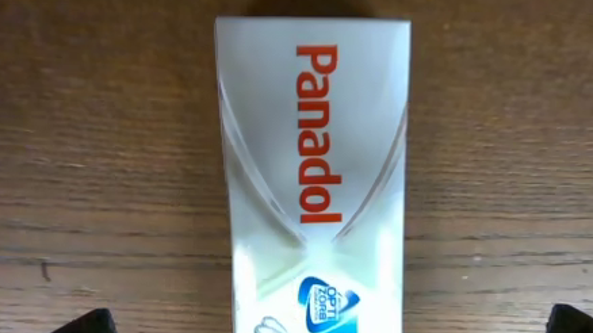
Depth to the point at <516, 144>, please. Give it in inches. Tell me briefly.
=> 5.9 inches.
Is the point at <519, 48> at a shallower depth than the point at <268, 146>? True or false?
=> False.
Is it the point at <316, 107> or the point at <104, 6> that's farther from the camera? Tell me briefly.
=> The point at <104, 6> lies farther out.
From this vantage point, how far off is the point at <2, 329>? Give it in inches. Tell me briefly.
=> 6.1 inches, roughly.
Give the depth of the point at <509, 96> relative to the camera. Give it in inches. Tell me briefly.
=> 5.8 inches.
